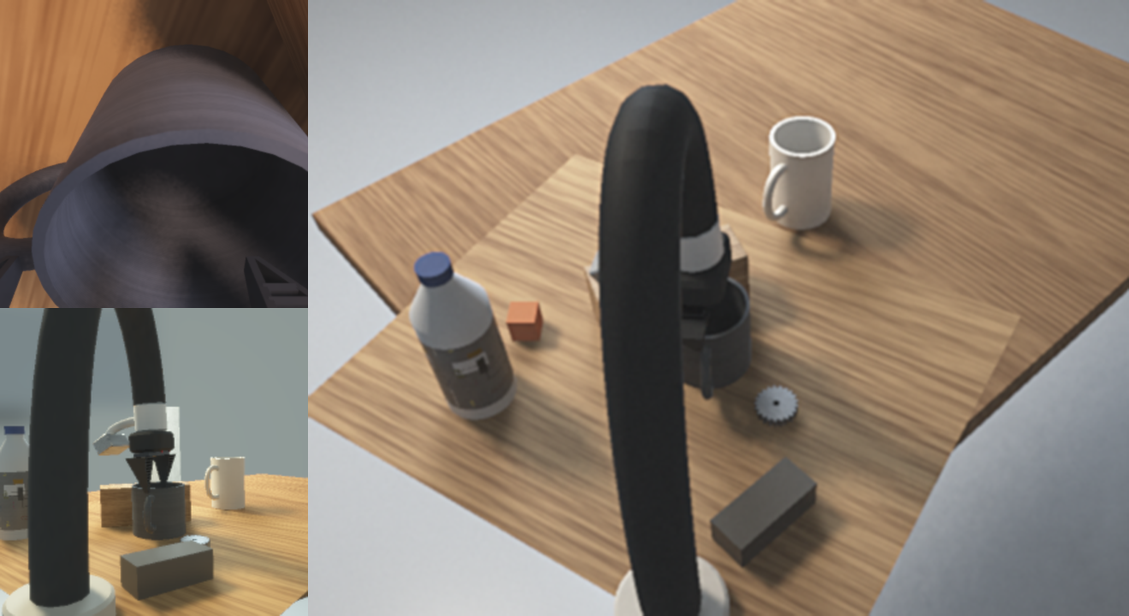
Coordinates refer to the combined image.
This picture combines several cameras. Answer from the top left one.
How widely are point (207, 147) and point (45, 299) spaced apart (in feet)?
0.528

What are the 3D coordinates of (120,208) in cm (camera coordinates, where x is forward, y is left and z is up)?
(13.9, 1.5, -2.5)

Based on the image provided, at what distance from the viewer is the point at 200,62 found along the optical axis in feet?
0.321

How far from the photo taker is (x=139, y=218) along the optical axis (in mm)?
143

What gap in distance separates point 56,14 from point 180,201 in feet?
0.332

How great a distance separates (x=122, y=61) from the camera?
12.6cm

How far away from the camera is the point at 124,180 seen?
15.2 centimetres

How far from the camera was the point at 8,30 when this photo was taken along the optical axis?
0.401 ft

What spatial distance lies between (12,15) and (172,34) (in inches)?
2.43

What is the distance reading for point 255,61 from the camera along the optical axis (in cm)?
12.3

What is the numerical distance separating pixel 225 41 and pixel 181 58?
0.092 ft

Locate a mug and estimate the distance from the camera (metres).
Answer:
[182,195], 0.155 metres

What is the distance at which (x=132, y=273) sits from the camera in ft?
0.384

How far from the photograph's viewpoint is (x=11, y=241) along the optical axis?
0.315ft

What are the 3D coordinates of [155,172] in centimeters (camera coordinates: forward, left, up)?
(14.9, -0.1, -0.9)

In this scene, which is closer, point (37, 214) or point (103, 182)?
point (103, 182)
